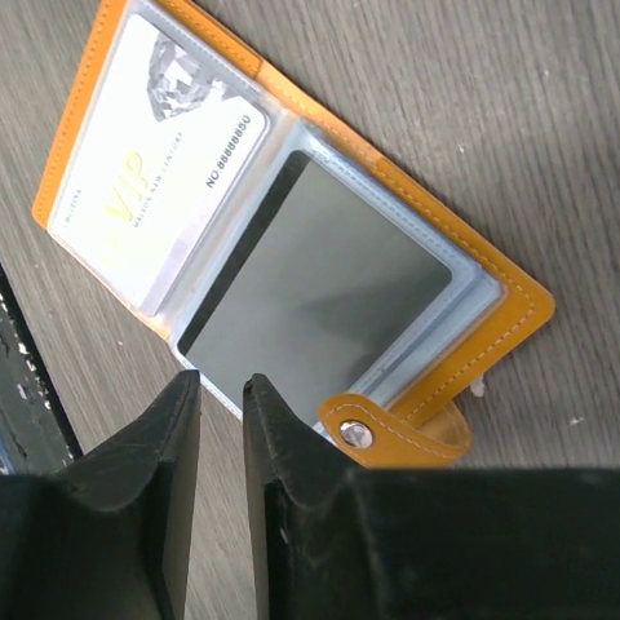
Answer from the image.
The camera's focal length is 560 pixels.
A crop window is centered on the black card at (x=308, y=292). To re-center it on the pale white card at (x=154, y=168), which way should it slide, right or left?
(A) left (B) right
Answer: A
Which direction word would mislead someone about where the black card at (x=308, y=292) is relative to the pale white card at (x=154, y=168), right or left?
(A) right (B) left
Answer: B
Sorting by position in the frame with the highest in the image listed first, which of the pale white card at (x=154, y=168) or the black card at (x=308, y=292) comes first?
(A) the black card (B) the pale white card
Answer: B
